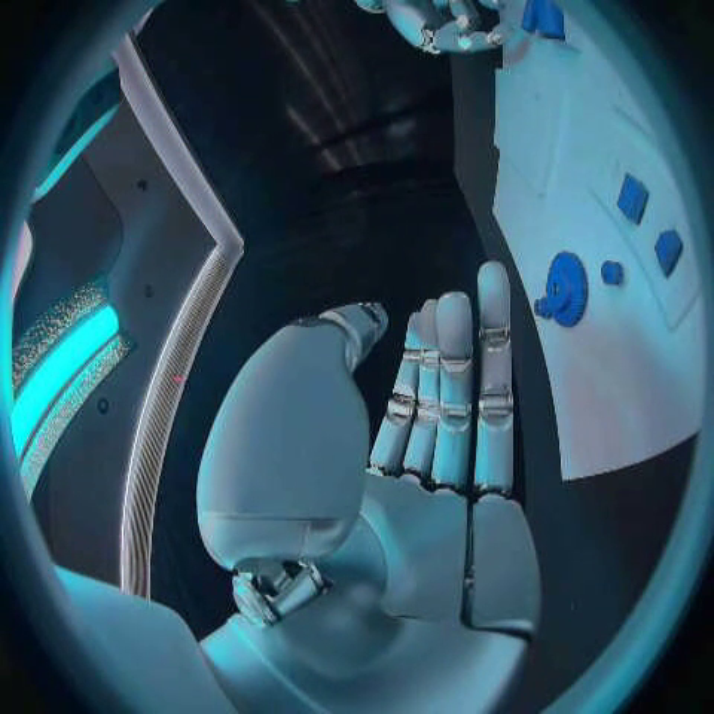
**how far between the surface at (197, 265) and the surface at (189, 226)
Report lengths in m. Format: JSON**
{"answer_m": 0.306}

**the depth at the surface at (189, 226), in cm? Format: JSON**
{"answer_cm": 121.4}

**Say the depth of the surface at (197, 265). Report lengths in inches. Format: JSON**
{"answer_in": 50.5}

